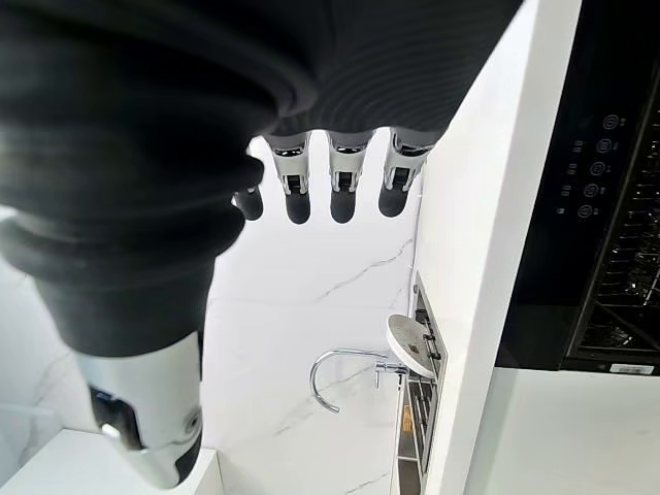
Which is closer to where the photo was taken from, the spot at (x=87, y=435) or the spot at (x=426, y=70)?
spot at (x=426, y=70)

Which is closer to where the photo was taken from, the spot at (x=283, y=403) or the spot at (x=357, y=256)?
spot at (x=357, y=256)

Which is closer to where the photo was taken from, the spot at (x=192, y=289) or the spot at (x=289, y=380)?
spot at (x=192, y=289)

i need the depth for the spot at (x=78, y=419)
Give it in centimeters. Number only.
132.6

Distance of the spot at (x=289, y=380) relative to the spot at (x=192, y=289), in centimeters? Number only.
118.0

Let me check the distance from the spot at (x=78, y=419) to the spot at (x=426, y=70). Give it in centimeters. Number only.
172.9

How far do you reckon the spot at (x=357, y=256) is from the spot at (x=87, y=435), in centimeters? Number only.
127.6

